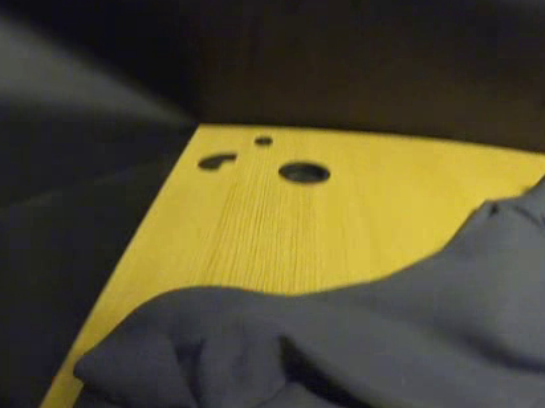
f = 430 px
**Along the viewing direction, how far away is the spot at pixel x=169, y=204 (centimeters)?**
37.6

**Need depth of the spot at pixel x=463, y=62 from the camera. (in centimeters)**
43.4

**From the camera's viewpoint, is the spot at pixel x=293, y=24 closer in than the spot at pixel x=149, y=290? Reply YES or NO.**
NO.

**Determine whether the spot at pixel x=517, y=239 is positioned farther from the camera than the spot at pixel x=497, y=386. Reply YES or NO.**
YES.

